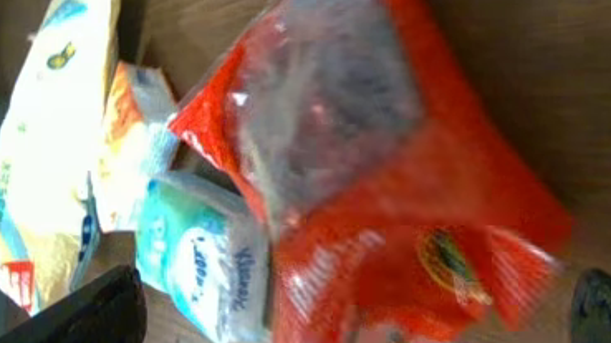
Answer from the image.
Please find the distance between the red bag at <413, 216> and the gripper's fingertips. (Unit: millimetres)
23 mm
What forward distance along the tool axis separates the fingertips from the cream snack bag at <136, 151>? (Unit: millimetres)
145 mm
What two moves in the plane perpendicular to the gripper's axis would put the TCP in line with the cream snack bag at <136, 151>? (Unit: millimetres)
left by 103 mm; down by 56 mm
